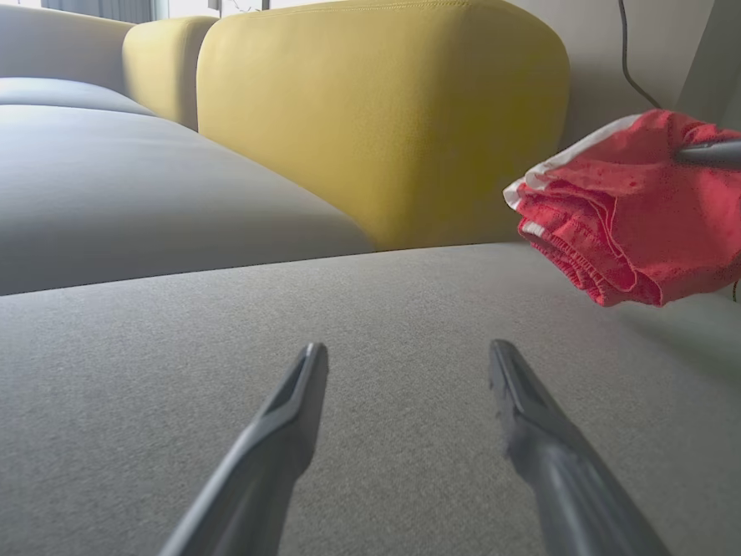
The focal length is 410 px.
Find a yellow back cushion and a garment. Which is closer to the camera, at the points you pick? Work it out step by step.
Yellow back cushion: at (380, 118), depth ≈ 59.9 cm
Garment: at (655, 217), depth ≈ 30.2 cm
Comparison: 30.2 < 59.9
Closer to the camera: garment
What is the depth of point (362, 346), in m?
0.236
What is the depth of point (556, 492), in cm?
6.7
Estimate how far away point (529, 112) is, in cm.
60.4
